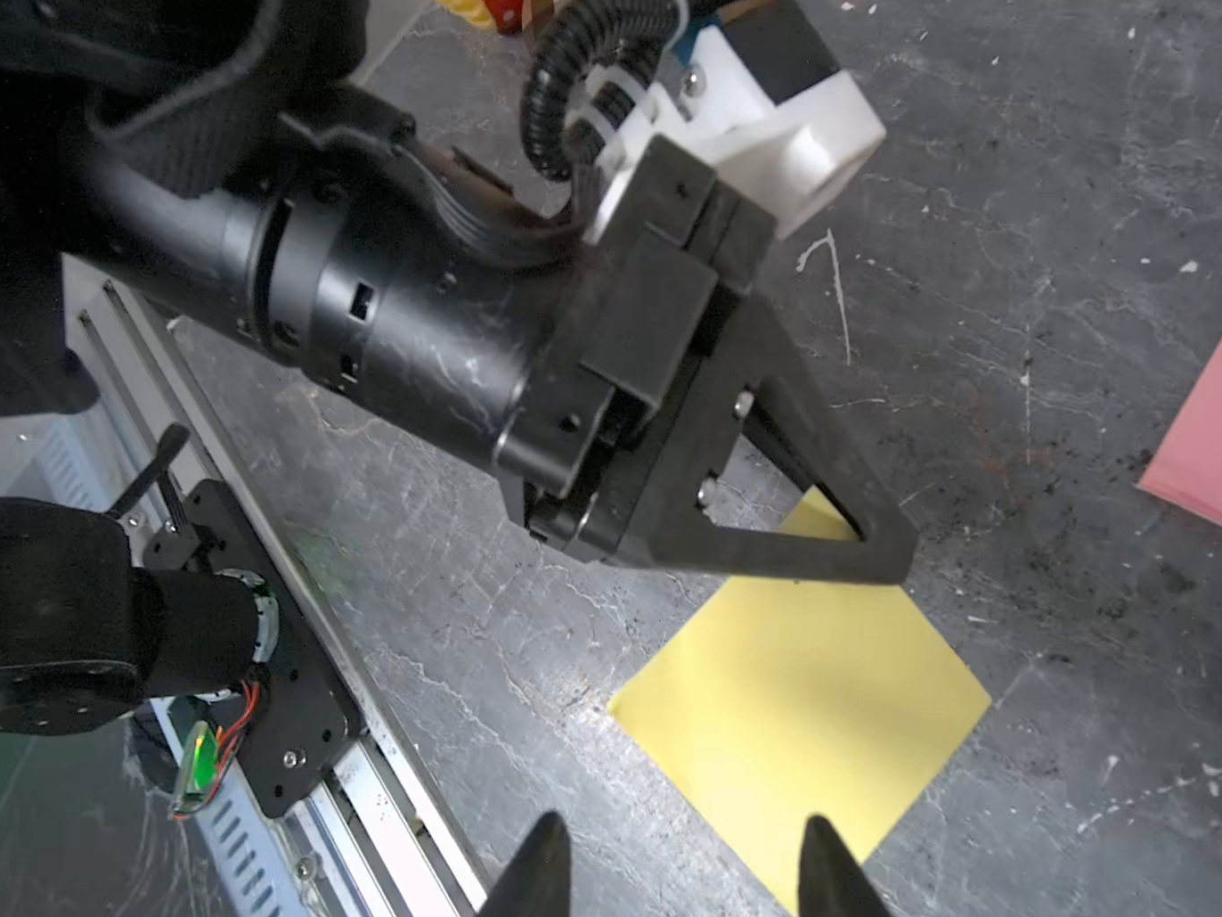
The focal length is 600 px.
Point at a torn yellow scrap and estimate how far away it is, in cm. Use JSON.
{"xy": [807, 704], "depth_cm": 15.4}
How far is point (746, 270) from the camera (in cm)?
11.5
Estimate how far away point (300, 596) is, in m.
0.354
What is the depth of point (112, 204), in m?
0.107
